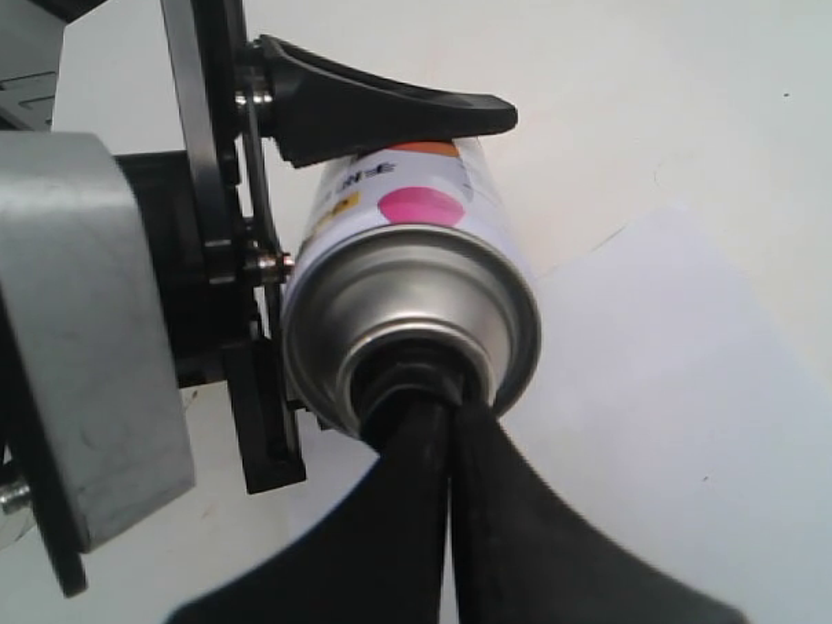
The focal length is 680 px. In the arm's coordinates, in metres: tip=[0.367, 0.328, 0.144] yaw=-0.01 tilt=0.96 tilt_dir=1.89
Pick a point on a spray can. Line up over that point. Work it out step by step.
Spray can: at (412, 263)
Spot straight below the gripper: (614, 599)
Error right in the picture ~ -0.005 m
Error up in the picture ~ 0.045 m
Picture right, in the arm's axes = (cos(yaw), sin(yaw)) = (cos(-0.01), sin(-0.01)) = (1.000, -0.010)
Picture up, in the arm's axes = (-sin(yaw), cos(yaw)) = (0.010, 1.000)
Move = error right * picture right + error up * picture up = -0.005 * (1.000, -0.010) + 0.045 * (0.010, 1.000) = (-0.005, 0.045) m
Goal = tip + move = (0.367, 0.328) + (-0.005, 0.045) = (0.362, 0.373) m
Distance to move = sqrt((-0.005)**2 + 0.045**2) = 0.045 m
Already lined up (within 0.02 m)? 0.045 >= 0.02, so no
